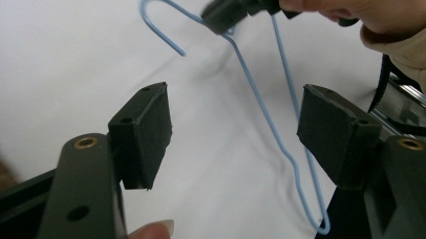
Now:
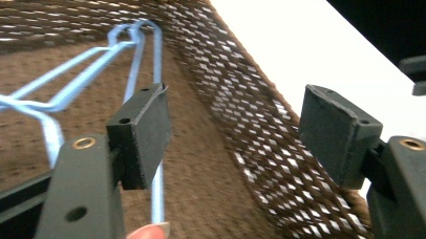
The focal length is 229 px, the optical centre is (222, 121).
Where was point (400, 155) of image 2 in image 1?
on the gripper
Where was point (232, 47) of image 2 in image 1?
out of view
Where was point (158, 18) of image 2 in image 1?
out of view
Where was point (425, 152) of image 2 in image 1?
on the gripper
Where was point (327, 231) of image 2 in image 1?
out of view
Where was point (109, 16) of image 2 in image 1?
out of view
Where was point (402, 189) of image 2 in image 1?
on the gripper
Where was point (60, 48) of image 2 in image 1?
out of view
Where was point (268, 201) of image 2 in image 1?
out of view
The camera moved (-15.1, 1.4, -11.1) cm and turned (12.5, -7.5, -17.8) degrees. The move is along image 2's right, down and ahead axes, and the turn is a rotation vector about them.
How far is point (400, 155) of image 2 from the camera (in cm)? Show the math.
Same point in image 1: it moves with the camera, so can't triangulate
Depth by eye ≈ 6.8 cm
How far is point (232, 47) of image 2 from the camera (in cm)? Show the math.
Same point in image 1: out of view, so can't triangulate
Depth by eye ≈ 22.1 cm
